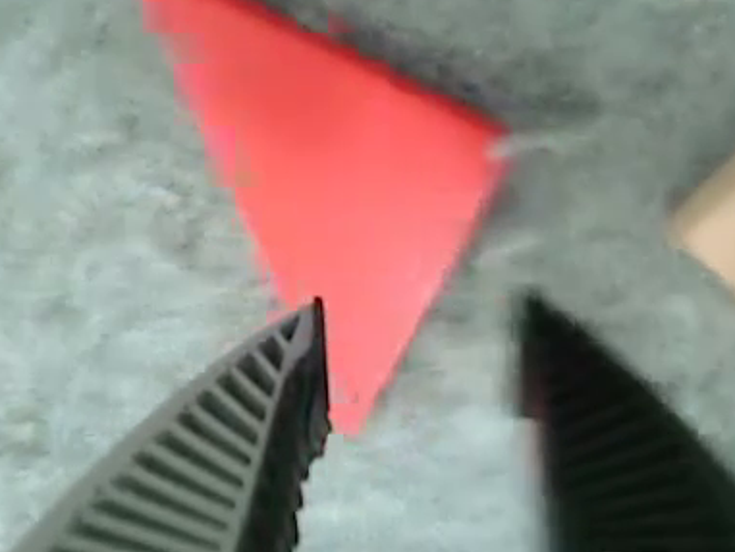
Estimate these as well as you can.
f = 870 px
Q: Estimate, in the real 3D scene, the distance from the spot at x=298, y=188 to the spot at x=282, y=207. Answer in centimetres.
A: 0.5 cm.
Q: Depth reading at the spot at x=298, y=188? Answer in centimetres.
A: 15.7 cm.
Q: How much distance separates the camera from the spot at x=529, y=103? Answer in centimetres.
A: 14.6 cm.
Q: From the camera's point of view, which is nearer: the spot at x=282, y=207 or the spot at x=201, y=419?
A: The spot at x=201, y=419.
